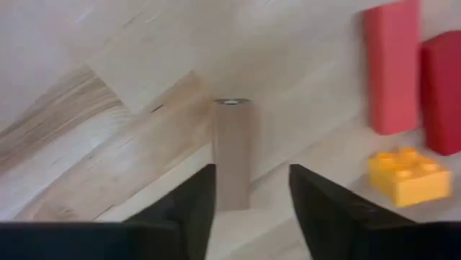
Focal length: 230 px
If this photo were flipped vertically, top to bottom, would the yellow cube seen at column 408, row 177 be on the left or right side of the plain wooden bar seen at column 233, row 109? Format: JSON Answer: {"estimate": "right"}
If you cut the photo in half but wanted to keep the yellow cube seen at column 408, row 177, which half would you keep, right or left? Format: JSON Answer: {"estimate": "right"}
